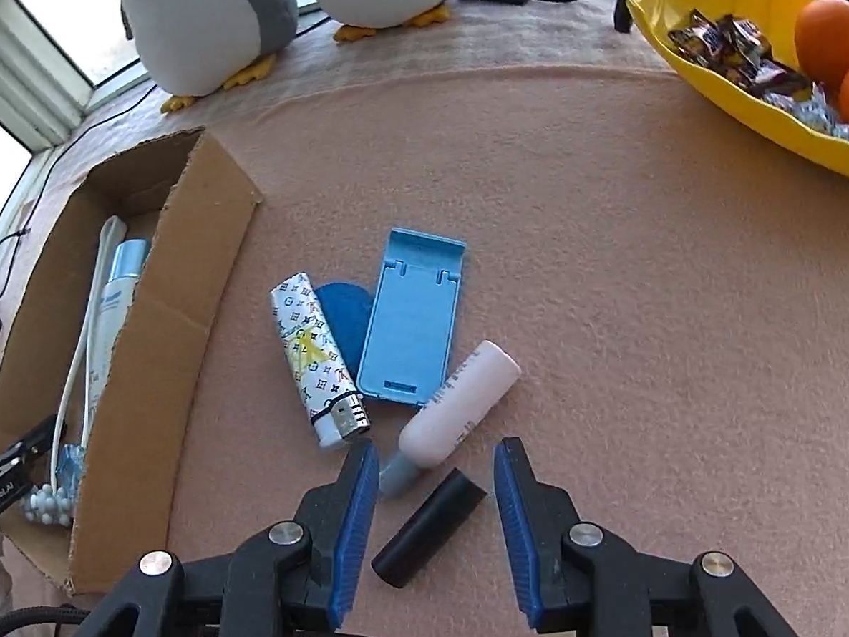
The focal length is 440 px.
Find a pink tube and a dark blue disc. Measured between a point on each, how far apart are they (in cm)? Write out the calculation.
Pink tube: pixel (458, 404), depth ≈ 16.3 cm
Dark blue disc: pixel (341, 315), depth ≈ 19.6 cm
Offset across the image ≈ 6.1 cm
Depth offset = 19.6 - 16.3 = 3.3 cm
Distance = √(offset across the image² + depth offset²) = √(6.1² + 3.3²) = 6.9 cm
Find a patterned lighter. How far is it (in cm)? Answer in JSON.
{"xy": [318, 369], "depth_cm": 17.7}
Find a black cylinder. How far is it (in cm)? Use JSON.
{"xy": [429, 527], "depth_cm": 15.2}
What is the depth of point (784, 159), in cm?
18.3
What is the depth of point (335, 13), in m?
0.30
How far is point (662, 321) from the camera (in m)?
0.17
